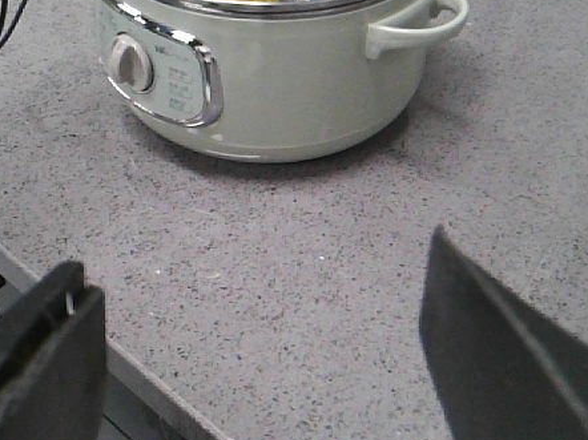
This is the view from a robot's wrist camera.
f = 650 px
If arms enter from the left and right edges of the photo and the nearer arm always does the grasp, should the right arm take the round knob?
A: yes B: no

B

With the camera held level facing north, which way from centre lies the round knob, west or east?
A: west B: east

A

